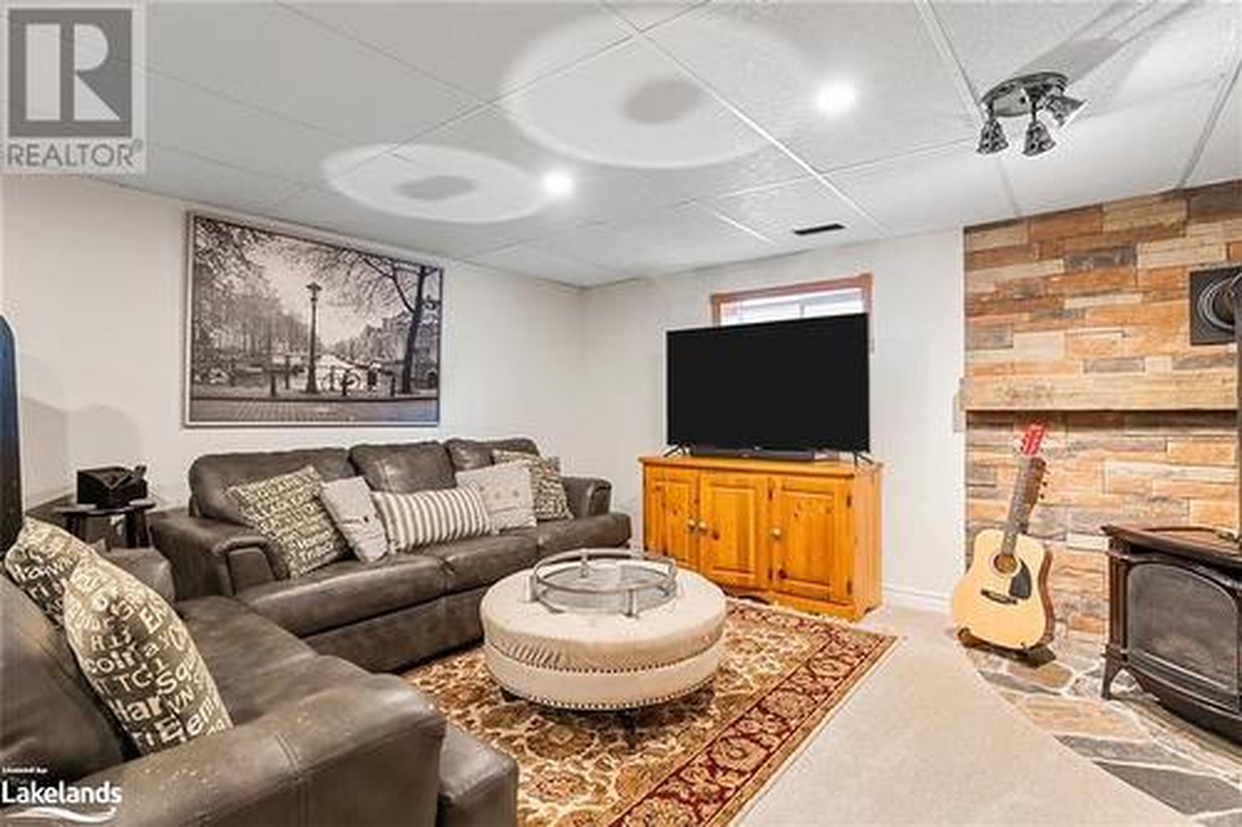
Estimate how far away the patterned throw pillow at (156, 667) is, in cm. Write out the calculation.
Edges: (83, 559), (182, 744)
Physical size: about 36.0 cm
Size in pixels = sqrt((182 - 83)^2 + (744 - 559)^2) = 210 px
Focal length: about 630 px
Depth = focal length * physical size / size in pixels = 630 * 36.0 / 210 = 108.0 cm
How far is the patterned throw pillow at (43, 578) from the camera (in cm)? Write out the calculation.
Edges: (89, 545), (47, 618)
Physical size: about 17.6 cm
Size in pixels = sqrt((89 - 47)^2 + (618 - 545)^2) = 84 px
Depth = focal length * physical size / size in pixels = 630 * 17.6 / 84 = 132.0 cm
